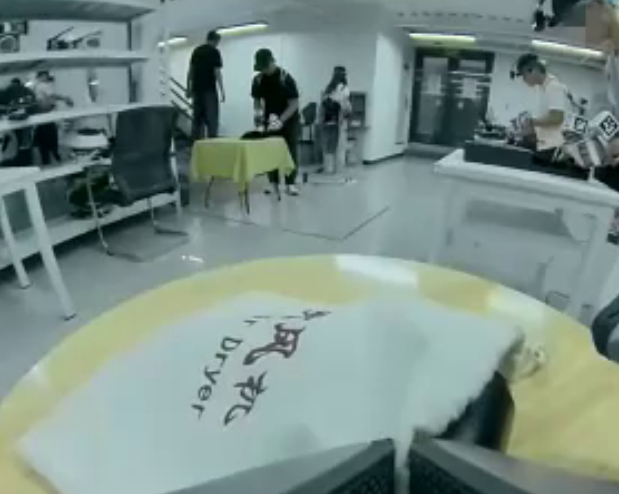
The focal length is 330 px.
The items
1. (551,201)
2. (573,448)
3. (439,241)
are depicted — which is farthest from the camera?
(439,241)

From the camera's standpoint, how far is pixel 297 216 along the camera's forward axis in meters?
3.109

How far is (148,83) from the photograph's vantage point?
3.134m

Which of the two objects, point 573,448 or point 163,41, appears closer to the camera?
point 573,448

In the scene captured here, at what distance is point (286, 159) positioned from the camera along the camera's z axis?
3.486 m

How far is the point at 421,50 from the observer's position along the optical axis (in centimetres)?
516.1

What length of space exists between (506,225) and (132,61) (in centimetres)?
329.4

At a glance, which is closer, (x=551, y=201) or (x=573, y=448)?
(x=573, y=448)

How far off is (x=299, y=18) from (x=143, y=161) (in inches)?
169.94

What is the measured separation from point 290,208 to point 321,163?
2.113m

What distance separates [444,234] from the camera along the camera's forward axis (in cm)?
100.7

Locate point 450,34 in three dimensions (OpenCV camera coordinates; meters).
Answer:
(2.170, -3.643, 4.851)

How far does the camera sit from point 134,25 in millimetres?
2896

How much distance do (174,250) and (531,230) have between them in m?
2.276

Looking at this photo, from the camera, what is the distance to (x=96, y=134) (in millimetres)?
2514

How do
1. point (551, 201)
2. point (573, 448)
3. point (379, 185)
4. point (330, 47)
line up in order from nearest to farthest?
point (573, 448), point (551, 201), point (379, 185), point (330, 47)

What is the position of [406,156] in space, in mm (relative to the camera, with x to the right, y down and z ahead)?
(1675, -1645, 5773)

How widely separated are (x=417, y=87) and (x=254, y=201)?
371.9 centimetres

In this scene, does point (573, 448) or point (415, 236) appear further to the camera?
point (415, 236)

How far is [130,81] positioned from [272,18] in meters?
3.337

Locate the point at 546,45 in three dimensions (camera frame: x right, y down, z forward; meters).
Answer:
(3.560, -3.385, 4.130)

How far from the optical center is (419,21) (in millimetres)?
4862

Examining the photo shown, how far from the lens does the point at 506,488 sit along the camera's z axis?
0.057m
